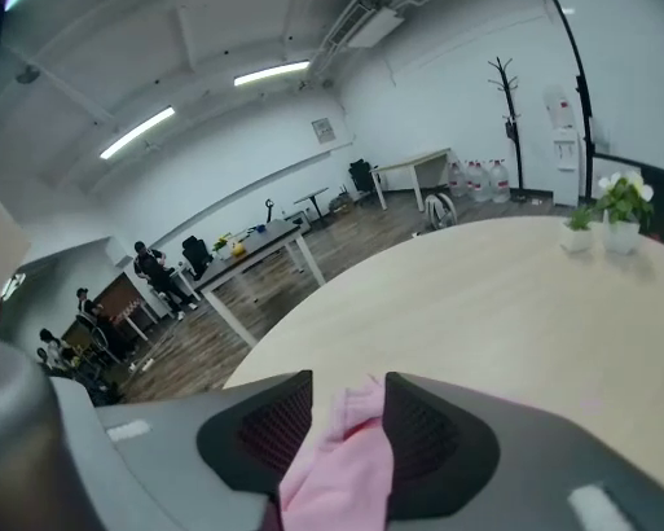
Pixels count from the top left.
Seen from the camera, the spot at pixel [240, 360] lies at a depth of 152 centimeters.
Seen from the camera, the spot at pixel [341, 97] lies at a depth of 389 centimeters.
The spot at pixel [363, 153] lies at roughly 440 centimeters from the camera.
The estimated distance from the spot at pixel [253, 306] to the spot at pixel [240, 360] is 89 centimeters.
